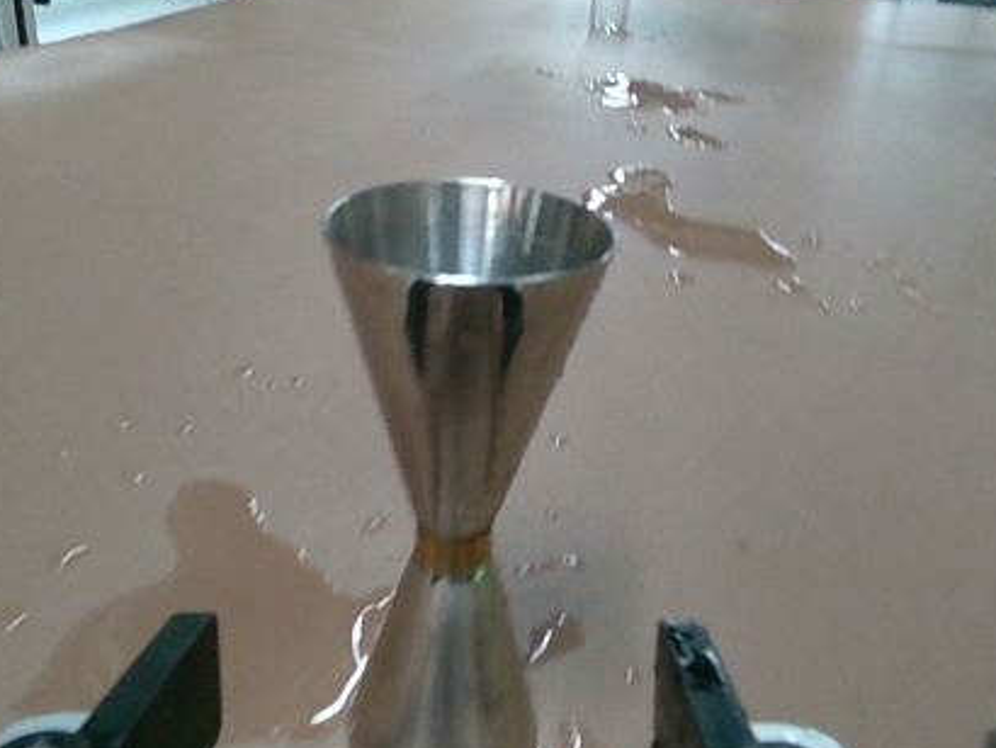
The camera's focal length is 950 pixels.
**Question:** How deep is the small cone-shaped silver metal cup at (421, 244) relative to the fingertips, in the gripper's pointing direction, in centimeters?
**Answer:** Still 1.5 cm.

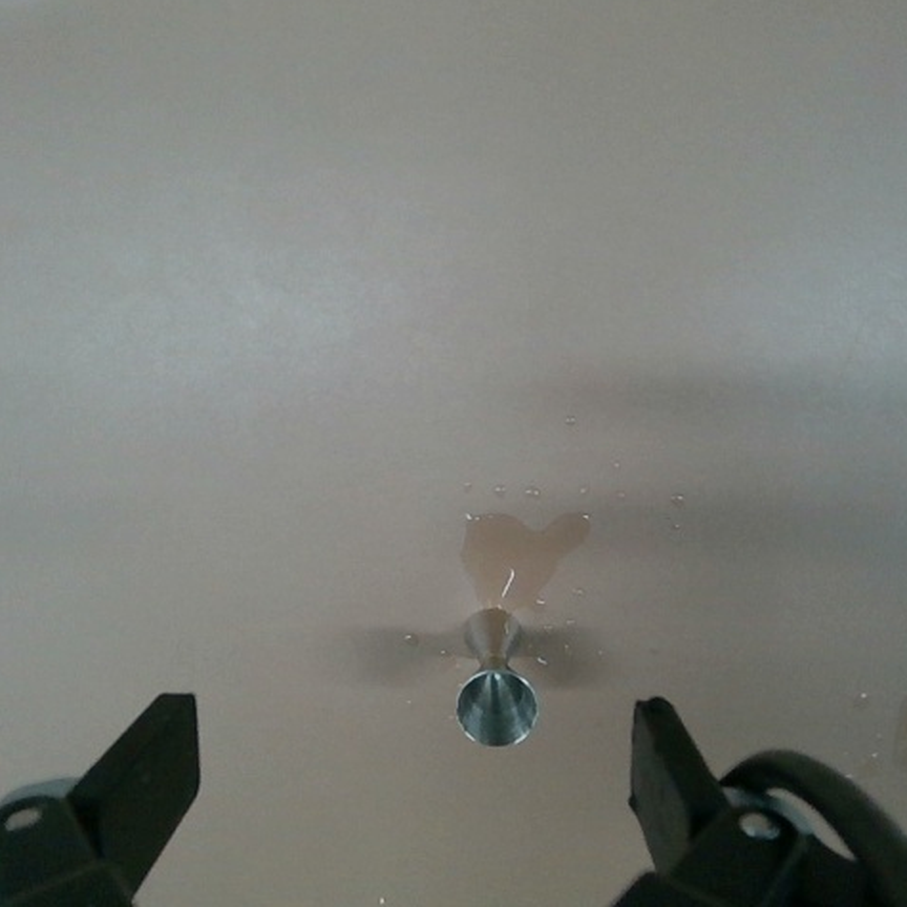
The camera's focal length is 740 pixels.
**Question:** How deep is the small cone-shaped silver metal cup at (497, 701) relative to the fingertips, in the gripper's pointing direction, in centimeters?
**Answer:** Still 26.8 cm.

